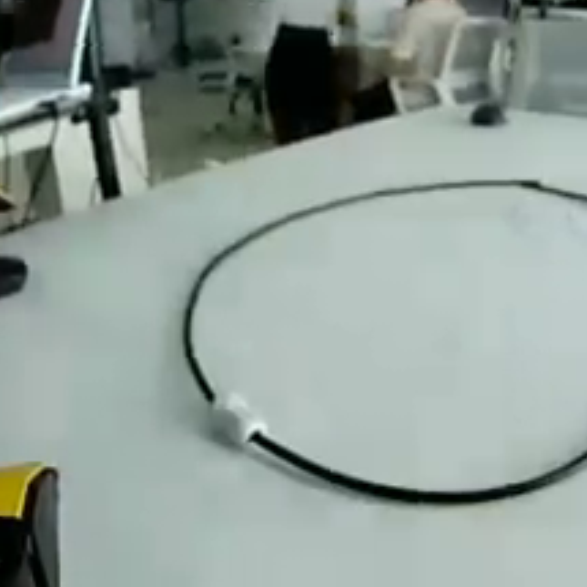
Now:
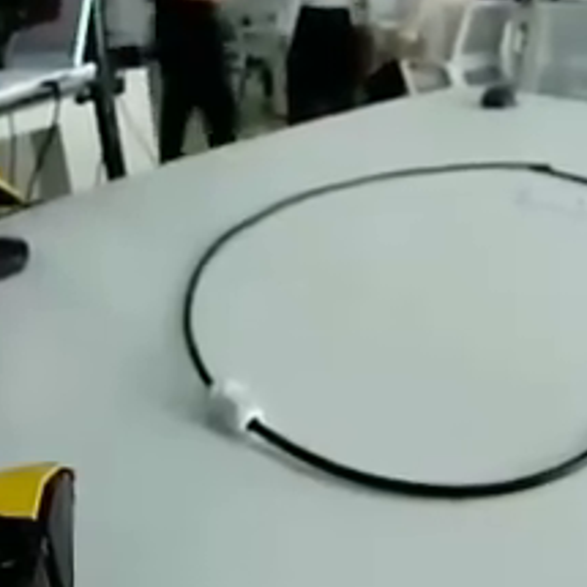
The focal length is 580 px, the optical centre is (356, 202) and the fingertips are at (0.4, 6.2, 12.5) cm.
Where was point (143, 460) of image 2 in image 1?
[144, 469]
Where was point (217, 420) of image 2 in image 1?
[220, 433]
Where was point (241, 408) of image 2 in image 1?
[244, 421]
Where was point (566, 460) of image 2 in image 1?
[560, 465]
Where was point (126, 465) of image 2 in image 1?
[127, 474]
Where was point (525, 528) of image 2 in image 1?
[519, 533]
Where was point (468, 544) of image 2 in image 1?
[462, 549]
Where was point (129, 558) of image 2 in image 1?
[135, 564]
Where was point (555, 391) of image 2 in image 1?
[546, 400]
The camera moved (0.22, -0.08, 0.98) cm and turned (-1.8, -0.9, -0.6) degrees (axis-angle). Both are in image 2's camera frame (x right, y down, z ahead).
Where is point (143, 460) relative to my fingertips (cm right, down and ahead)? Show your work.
Match in image 1: (144, 469)
Lens distortion: too large to triangulate
Depth: about 25.4 cm
Right of the camera: about -10.6 cm
Down from the camera: about 12.8 cm
Offset = (right, down, depth) - fingertips = (-10.6, 12.8, 25.4) - (0.4, 6.2, 12.5) = (-11.0, 6.6, 12.9) cm
Between the fingers? no
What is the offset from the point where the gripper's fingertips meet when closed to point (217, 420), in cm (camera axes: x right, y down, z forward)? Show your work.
Match in image 1: (220, 433)
Lens distortion: too large to triangulate
Depth: about 28.5 cm
Right of the camera: about -7.3 cm
Down from the camera: about 11.5 cm
Offset = (right, down, depth) - fingertips = (-7.3, 11.5, 28.5) - (0.4, 6.2, 12.5) = (-7.7, 5.3, 16.0) cm
Between the fingers? no
